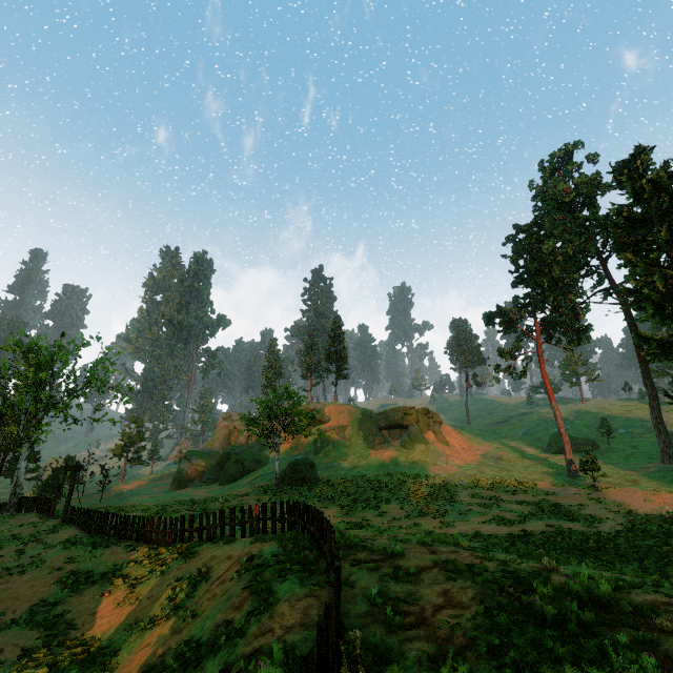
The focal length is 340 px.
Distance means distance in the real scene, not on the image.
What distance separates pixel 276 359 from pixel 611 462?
55.5m

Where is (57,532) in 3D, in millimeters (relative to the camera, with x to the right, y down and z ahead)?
(-17566, 12339, 21172)

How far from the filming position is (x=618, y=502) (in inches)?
975

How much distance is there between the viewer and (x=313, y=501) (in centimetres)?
2969

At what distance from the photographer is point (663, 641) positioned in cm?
486

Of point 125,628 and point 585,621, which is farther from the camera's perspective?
point 125,628

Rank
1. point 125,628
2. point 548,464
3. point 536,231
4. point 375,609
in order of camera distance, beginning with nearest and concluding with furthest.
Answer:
point 375,609
point 125,628
point 548,464
point 536,231

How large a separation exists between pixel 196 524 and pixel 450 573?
19.1m

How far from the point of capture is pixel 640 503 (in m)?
24.2

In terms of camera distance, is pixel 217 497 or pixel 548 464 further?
pixel 548 464

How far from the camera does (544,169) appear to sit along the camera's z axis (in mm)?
48406

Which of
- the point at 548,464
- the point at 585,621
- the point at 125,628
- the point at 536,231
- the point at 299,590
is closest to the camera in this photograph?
the point at 585,621

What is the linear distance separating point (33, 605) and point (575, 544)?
23.5 metres

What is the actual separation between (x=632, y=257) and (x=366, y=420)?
36.2 m

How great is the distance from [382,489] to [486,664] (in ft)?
93.5

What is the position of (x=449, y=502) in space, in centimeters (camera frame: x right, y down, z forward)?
(893, 1309, 2659)

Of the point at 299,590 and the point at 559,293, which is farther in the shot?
the point at 559,293

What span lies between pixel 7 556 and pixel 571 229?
6054cm

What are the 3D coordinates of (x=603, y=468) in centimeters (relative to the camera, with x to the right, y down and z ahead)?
(2807, 1390, 3544)

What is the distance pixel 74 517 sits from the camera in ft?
73.9

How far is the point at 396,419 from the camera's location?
48719 mm

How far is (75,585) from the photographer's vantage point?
14547 millimetres

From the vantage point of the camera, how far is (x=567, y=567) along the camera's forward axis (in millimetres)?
10625
